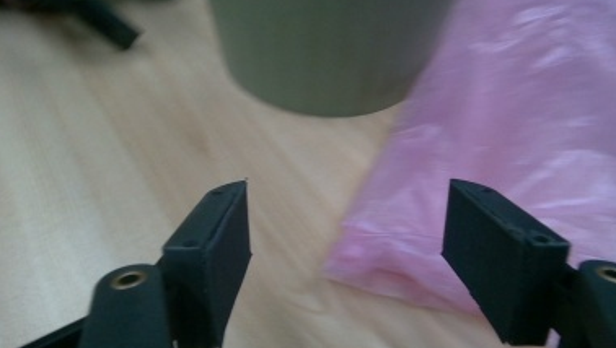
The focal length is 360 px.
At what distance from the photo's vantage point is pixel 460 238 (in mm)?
91

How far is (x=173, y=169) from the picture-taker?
0.214 meters

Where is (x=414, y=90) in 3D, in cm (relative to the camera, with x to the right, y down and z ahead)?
(7.9, -6.2, 26.0)

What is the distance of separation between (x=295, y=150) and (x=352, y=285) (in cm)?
9.6

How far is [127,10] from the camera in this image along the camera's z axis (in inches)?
13.35

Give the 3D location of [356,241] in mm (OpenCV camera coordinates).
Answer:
(26, 36, 189)

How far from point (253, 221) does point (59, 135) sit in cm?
14.3

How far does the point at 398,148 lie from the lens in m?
0.230

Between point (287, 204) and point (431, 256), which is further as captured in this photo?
point (287, 204)

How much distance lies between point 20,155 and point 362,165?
20.9cm

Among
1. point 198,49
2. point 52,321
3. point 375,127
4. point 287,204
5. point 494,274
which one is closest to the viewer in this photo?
point 494,274

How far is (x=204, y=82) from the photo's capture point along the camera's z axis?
271mm

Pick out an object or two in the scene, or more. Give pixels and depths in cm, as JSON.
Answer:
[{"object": "bin", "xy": [323, 44], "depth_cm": 21.2}]

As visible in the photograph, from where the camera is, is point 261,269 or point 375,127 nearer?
point 261,269

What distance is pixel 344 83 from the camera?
0.233m

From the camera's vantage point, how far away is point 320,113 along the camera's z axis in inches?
9.82

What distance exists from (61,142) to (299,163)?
15.0cm

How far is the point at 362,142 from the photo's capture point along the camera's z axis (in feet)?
0.783
